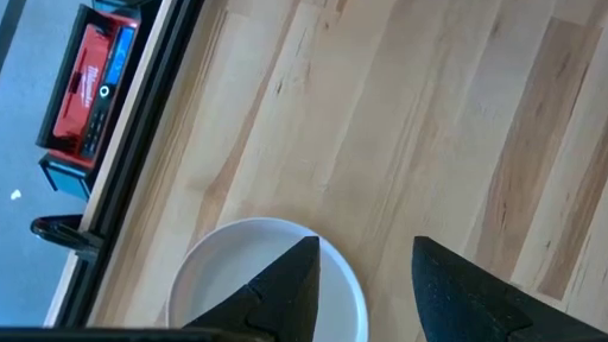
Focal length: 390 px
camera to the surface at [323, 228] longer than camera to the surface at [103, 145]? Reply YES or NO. NO.
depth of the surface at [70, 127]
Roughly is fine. Seen from the camera, the surface at [70, 127] lies at a depth of 977 mm.
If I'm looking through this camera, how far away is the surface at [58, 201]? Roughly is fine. The surface at [58, 201] lies at roughly 1468 mm from the camera.
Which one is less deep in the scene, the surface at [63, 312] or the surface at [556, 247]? The surface at [63, 312] and the surface at [556, 247] differ in depth, and the closer of them is the surface at [556, 247].
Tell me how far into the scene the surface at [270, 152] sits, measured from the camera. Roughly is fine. In this image, the depth of the surface at [270, 152] is roughly 374 mm.
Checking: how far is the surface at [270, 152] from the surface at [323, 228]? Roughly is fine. The 3D distance between the surface at [270, 152] and the surface at [323, 228] comes to 89 mm.
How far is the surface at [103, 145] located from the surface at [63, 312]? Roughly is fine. Measured in 3D, the distance from the surface at [103, 145] to the surface at [63, 312] is 655 mm.
